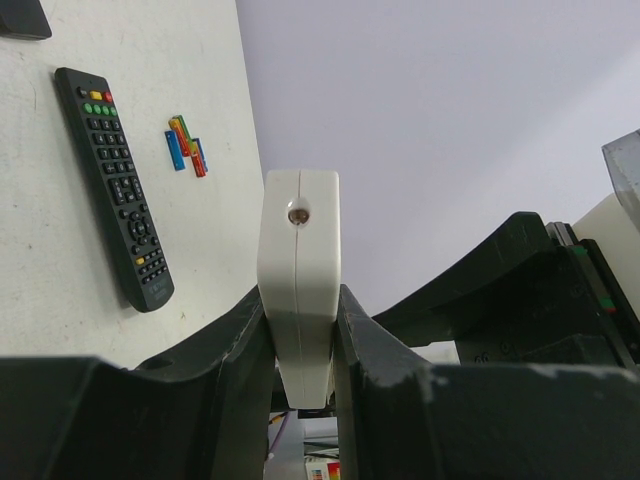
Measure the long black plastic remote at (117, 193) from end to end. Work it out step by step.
True size ≈ 18.2 cm
Edges: (77, 71), (155, 309)
Size in the image = √((155 - 77)² + (309 - 71)²) = 250 px
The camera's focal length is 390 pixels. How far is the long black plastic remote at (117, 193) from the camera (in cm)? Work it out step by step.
Distance from the camera = focal length · true size / size in the image = 390 · 18.2 / 250 = 28.4 cm
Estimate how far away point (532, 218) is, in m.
0.160
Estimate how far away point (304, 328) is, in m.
0.117
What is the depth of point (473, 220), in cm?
79.9
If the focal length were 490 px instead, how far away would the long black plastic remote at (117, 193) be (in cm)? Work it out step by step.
Distance from the camera = focal length · true size / size in the image = 490 · 18.2 / 250 = 35.7 cm
